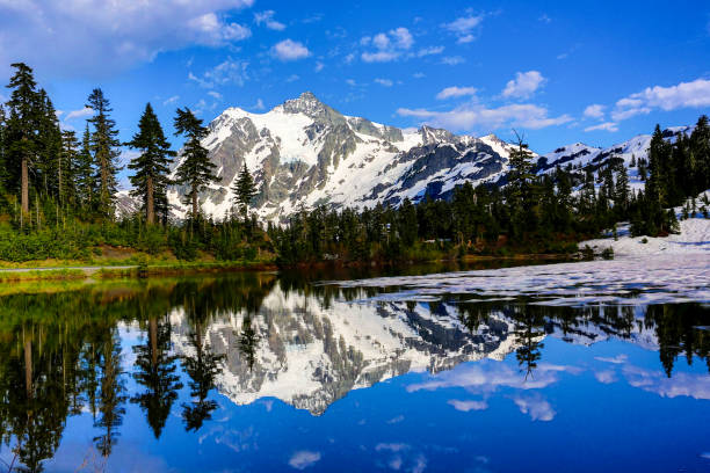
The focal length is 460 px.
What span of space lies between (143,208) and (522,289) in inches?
2519

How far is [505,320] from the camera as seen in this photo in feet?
52.1

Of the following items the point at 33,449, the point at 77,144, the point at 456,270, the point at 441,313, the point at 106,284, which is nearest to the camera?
the point at 33,449

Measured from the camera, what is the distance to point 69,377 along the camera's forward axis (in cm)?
1091

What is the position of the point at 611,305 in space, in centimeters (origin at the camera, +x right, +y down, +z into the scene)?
(1006, 270, 1794)

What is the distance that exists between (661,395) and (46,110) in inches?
3460

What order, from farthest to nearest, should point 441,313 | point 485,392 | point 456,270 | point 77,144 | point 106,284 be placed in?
1. point 77,144
2. point 456,270
3. point 106,284
4. point 441,313
5. point 485,392

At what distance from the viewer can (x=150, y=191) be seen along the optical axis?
217 feet

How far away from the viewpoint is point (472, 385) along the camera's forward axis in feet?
31.2

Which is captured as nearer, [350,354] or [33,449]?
[33,449]

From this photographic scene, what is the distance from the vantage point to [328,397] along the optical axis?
9516 mm

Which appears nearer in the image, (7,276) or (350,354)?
(350,354)

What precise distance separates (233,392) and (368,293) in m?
18.9

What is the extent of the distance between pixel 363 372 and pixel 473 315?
7.58 metres

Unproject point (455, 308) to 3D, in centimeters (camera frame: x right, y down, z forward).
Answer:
(425, 307, 1939)

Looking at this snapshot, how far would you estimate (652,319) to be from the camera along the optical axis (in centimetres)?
1457

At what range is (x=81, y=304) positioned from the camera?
25719 millimetres

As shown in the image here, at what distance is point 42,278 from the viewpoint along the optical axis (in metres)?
46.5

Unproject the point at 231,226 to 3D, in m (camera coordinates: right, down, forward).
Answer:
(-20.43, -1.63, 75.75)

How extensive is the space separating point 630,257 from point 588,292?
163 ft

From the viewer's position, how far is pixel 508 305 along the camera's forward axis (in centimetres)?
1955

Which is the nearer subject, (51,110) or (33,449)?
(33,449)

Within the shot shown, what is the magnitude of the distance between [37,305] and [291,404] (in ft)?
74.8
